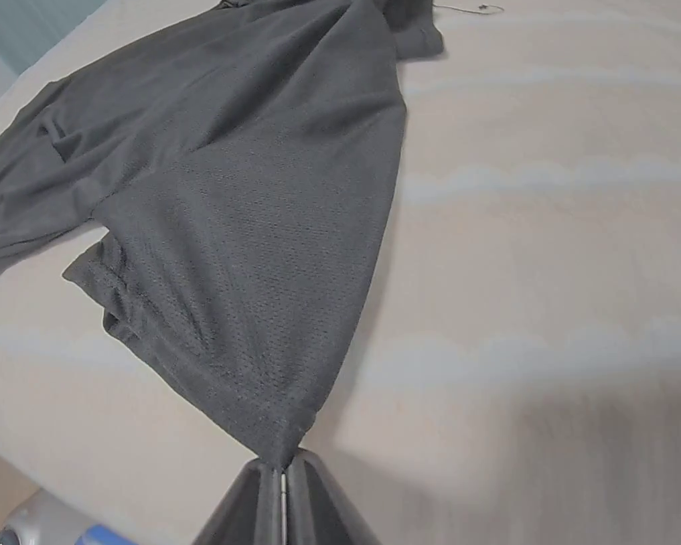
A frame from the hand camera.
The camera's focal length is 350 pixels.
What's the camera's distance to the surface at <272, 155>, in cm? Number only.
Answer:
15.6
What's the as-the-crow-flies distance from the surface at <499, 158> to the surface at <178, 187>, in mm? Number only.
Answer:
144
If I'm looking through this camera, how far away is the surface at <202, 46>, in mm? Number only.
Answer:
263
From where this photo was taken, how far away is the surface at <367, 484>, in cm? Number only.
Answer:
9.1
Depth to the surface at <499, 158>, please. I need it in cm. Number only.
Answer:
13.9
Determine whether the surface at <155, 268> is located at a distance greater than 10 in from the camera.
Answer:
nope
